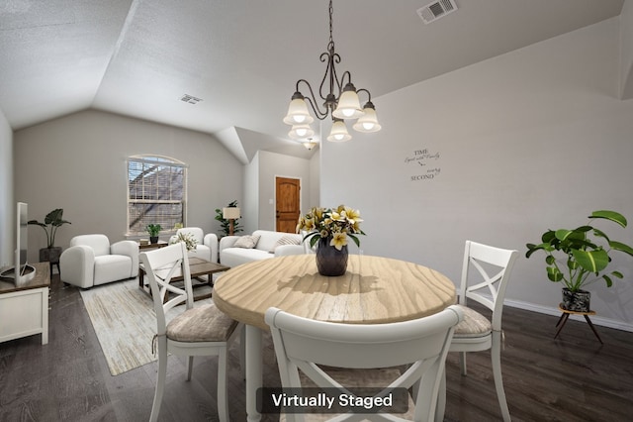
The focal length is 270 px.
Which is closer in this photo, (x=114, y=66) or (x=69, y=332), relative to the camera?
(x=69, y=332)

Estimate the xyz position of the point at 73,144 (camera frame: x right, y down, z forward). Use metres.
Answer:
(-4.24, -1.17, 4.72)

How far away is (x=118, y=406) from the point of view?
4.92ft

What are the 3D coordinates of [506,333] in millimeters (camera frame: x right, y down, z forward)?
(1700, 1090, 2410)

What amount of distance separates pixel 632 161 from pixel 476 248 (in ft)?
6.84

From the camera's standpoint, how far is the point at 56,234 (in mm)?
4578

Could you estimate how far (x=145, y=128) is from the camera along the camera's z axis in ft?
18.1

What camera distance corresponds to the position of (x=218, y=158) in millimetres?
6598

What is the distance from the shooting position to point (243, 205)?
23.2ft

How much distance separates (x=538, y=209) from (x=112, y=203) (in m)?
6.63

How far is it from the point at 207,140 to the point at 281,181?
206cm

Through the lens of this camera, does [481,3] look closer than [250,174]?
Yes

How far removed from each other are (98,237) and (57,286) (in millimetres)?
832

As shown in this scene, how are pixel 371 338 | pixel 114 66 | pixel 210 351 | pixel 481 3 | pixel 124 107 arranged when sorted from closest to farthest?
pixel 371 338 < pixel 210 351 < pixel 481 3 < pixel 114 66 < pixel 124 107

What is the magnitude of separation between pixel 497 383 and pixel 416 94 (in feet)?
11.4

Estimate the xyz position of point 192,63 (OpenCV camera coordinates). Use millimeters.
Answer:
(-1528, -1808, 3324)

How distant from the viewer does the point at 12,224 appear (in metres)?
4.03

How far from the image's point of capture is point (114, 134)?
202 inches

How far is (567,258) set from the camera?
9.07 feet

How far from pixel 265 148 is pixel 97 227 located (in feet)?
12.4

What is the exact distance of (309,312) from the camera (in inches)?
38.4

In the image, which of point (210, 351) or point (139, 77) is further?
point (139, 77)

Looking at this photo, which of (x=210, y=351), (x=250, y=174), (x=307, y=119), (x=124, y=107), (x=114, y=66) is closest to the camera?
(x=210, y=351)
